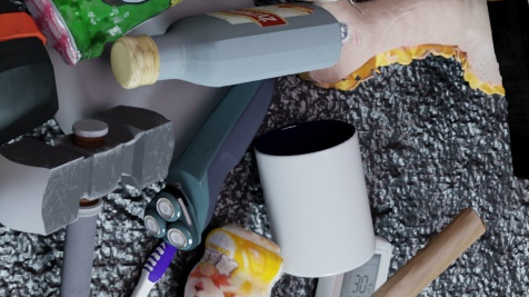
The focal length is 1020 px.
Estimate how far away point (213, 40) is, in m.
0.688
